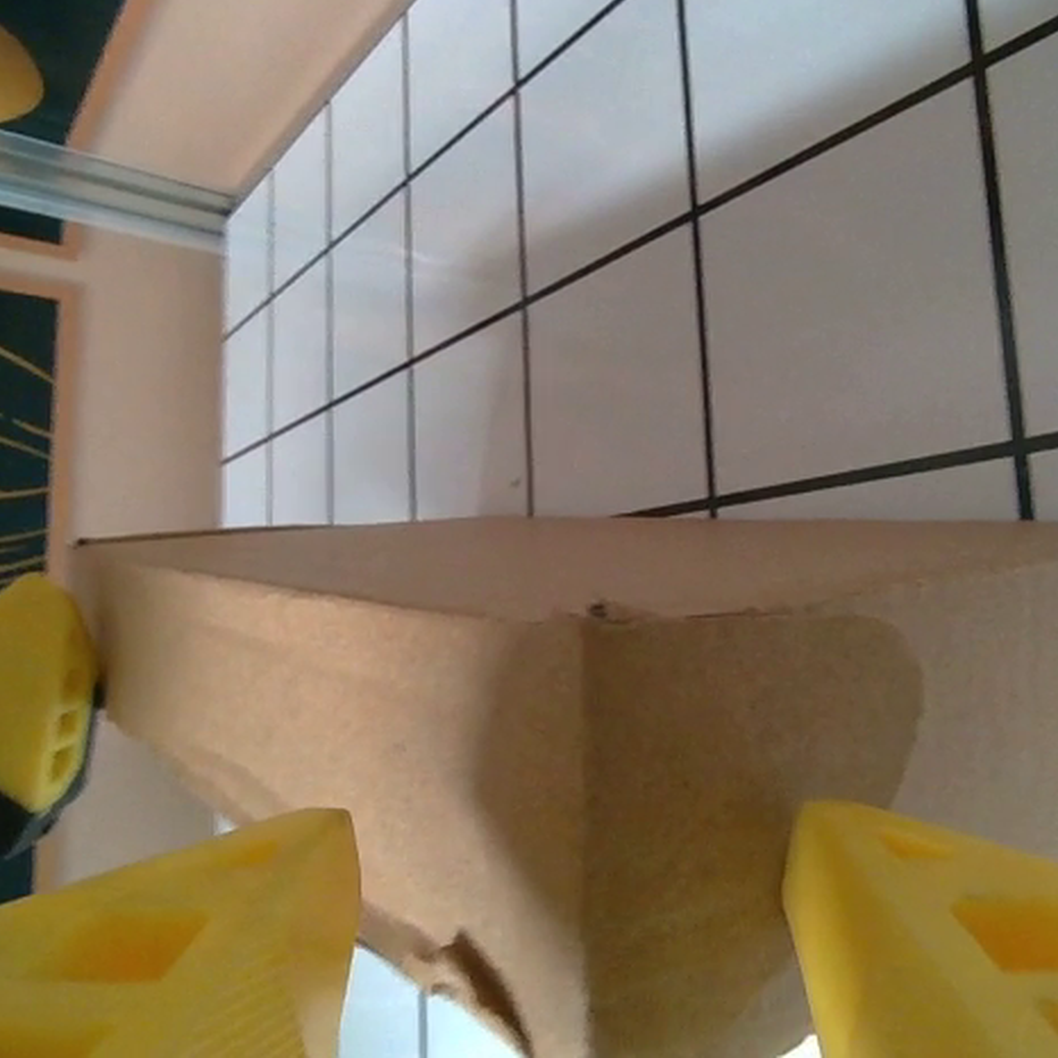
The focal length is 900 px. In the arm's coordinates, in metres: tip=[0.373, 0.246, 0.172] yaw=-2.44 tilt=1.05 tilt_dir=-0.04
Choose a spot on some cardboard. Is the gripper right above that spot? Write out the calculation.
Cardboard: at (571, 723)
Spot straight below the gripper: (577, 853)
Error right in the picture ≈ 0.012 m
Error up in the picture ≈ 0.014 m
Picture right, in the arm's axes = (cos(yaw), sin(yaw)) = (cos(-2.44), sin(-2.44)) = (-0.764, -0.645)
Picture up, in the arm's axes = (-sin(yaw), cos(yaw)) = (0.645, -0.764)
Move = error right × picture right + error up × picture up = 0.012 × (-0.764, -0.645) + 0.014 × (0.645, -0.764) = (0.000, -0.018) m
Goal = tip + move = (0.373, 0.246) + (0.000, -0.018) = (0.373, 0.228) m
Distance to move = √(0.000² + (-0.018)²) = 0.018 m
Lined up (within 0.02 m)? 0.018 < 0.02, so yes
